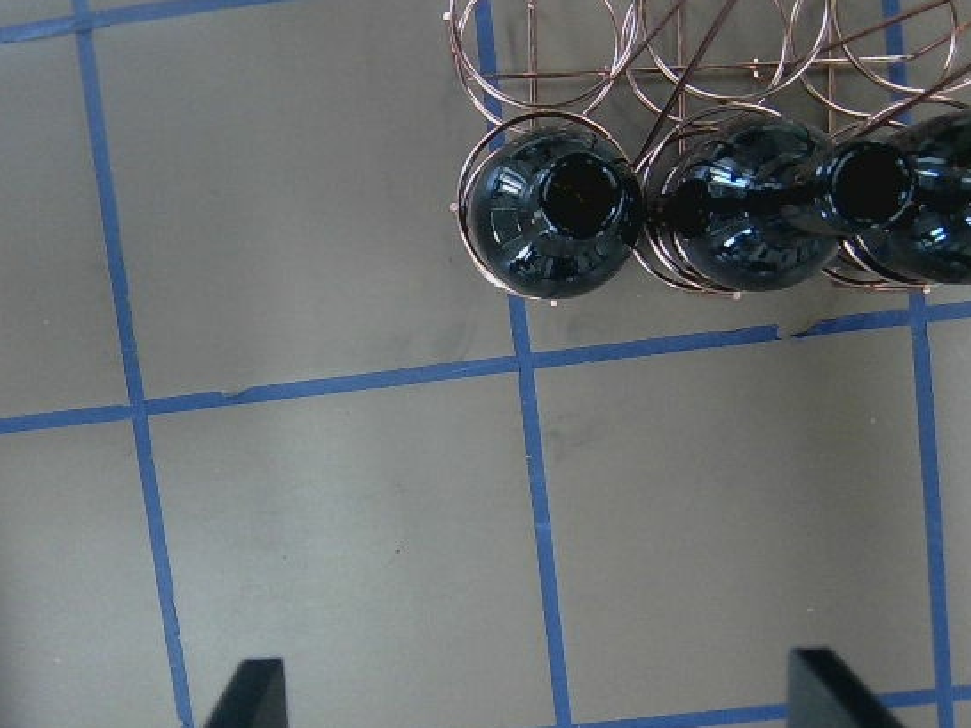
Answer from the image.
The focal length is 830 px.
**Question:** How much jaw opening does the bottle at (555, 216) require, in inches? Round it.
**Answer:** 3 inches

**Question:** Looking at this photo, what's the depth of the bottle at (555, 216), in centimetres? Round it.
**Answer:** 25 centimetres

